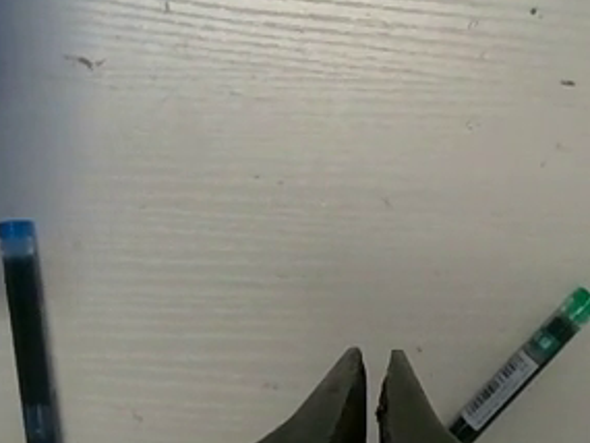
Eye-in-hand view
**Question:** Can you tell how far point x=381, y=297 is from the camera, in inches? Digits only.
**Answer:** 10.5

**Question:** Depth estimate for point x=71, y=85, please. Give it in inches. Digits only.
**Answer:** 10.5

**Question:** Give the depth of point x=495, y=282 relative to the camera. Give it in inches. Digits only.
**Answer:** 10.3

**Question:** Is point x=73, y=266 more than 24 inches from where the picture was taken?
**Answer:** Nope

